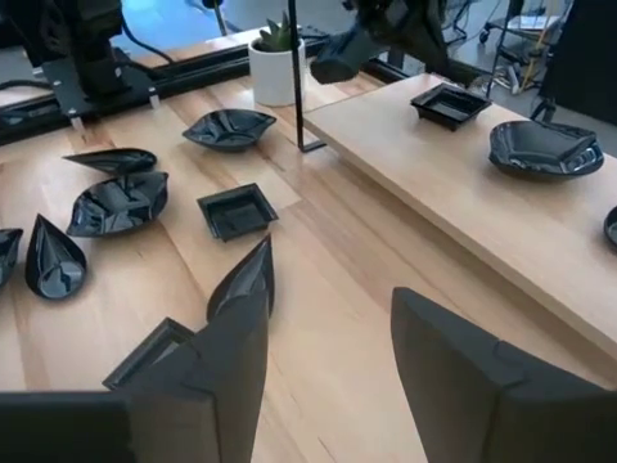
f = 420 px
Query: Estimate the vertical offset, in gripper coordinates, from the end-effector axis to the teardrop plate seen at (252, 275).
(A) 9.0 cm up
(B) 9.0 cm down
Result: (B) 9.0 cm down
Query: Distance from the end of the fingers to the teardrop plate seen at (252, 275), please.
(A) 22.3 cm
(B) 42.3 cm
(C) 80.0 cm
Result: (A) 22.3 cm
